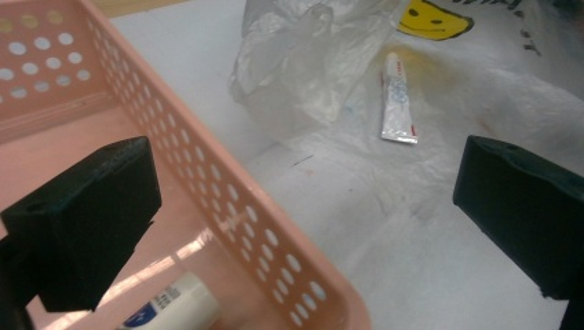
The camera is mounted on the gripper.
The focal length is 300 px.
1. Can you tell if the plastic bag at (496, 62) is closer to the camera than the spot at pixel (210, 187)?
No
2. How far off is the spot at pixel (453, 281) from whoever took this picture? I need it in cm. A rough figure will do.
21
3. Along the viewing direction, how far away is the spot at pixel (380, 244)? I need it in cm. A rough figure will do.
22
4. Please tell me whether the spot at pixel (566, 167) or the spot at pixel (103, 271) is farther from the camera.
spot at pixel (566, 167)
